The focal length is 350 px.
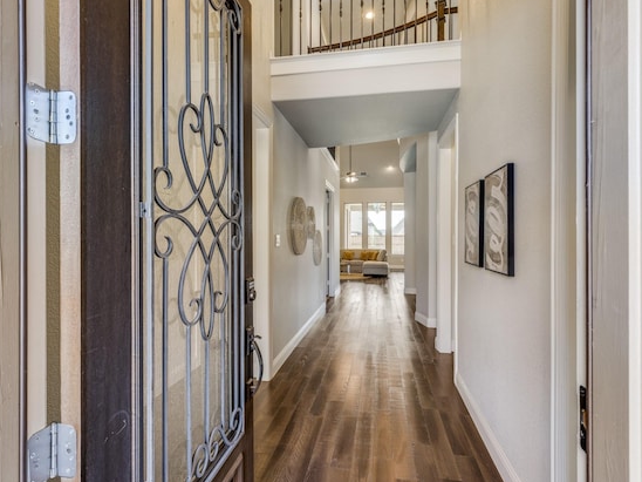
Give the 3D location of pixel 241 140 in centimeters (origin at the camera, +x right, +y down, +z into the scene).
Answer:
(-30, -38, 132)

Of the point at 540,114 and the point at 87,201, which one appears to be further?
the point at 540,114

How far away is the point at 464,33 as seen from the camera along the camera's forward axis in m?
2.73

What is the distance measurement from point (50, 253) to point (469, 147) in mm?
2567

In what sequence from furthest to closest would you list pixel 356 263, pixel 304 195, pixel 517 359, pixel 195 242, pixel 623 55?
pixel 356 263
pixel 304 195
pixel 517 359
pixel 195 242
pixel 623 55

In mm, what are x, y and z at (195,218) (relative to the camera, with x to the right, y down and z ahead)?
(-400, -71, 1116)

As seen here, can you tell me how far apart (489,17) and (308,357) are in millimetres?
3230

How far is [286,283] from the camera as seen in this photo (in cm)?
365

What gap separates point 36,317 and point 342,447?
6.59ft

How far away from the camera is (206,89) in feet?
3.82

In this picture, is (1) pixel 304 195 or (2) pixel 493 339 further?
(1) pixel 304 195

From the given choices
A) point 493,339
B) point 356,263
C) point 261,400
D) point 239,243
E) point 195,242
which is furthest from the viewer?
point 356,263

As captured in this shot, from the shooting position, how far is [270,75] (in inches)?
125

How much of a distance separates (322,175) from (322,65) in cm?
269

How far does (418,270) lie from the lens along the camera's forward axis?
16.8 feet

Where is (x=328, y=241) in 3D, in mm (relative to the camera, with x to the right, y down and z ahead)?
(154, 0, 7016)

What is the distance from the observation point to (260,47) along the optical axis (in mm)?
2926

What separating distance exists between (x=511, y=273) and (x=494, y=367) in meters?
0.63

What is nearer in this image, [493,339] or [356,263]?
[493,339]

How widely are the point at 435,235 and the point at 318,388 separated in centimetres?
238

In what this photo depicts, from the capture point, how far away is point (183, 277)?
1083 mm

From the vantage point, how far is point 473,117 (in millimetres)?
2421

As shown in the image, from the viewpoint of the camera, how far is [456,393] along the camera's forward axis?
2.86m
